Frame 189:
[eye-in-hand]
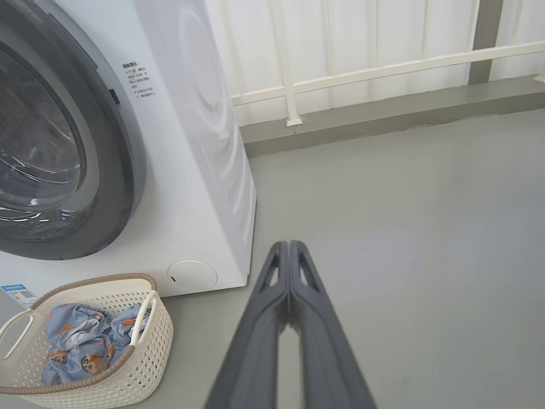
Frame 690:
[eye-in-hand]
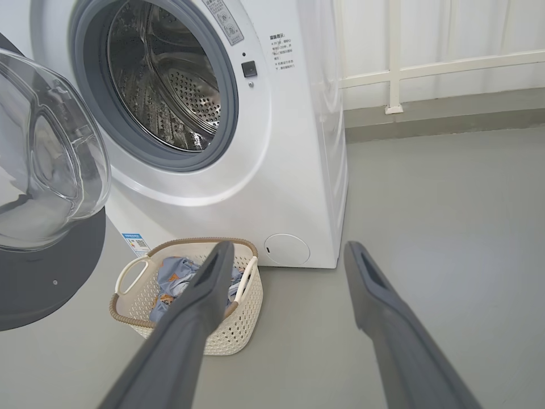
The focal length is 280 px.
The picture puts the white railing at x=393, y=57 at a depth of 1086 mm.
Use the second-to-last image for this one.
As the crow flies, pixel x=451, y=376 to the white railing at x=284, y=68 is 1129 mm.
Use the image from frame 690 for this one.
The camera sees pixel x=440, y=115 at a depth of 1103 mm.
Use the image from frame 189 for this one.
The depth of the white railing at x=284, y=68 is 1154 mm.
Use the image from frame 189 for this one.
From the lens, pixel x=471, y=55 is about 1121 mm away.
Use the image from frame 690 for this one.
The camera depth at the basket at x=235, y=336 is 511 mm.
